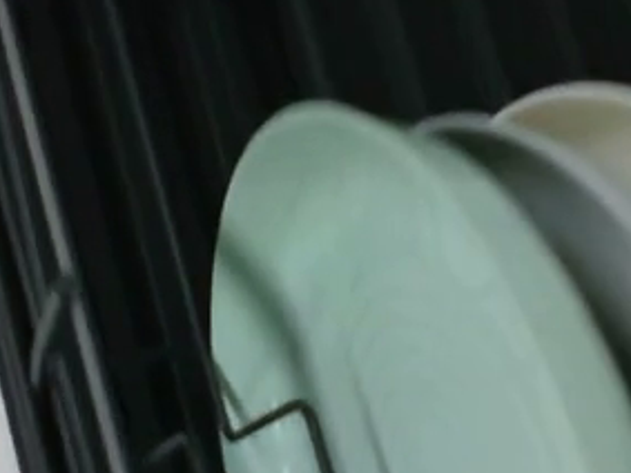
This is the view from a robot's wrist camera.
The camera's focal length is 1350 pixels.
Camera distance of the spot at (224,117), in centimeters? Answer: That's 39 cm.
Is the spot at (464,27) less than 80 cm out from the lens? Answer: Yes
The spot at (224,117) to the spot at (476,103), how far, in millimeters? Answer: I get 78 mm.
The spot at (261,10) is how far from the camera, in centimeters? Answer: Approximately 40 cm.
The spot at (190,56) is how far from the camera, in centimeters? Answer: That's 39 cm.
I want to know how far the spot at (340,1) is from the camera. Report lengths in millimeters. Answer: 412 mm from the camera.
